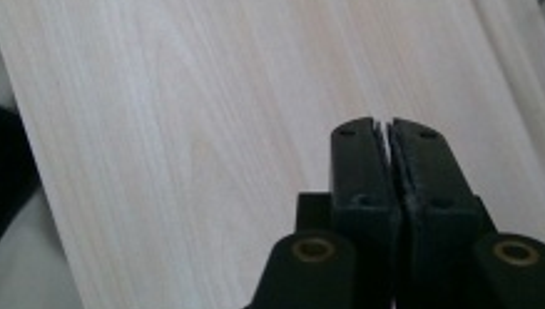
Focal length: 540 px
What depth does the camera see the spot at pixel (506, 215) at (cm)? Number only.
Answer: 20.2
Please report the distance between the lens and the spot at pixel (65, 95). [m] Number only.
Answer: 0.236
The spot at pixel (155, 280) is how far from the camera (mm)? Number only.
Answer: 229
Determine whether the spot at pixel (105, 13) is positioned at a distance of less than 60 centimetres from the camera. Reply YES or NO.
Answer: YES.
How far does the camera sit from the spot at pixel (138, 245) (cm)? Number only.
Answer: 23.0
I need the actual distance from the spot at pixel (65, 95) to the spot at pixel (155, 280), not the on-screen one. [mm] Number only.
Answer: 86
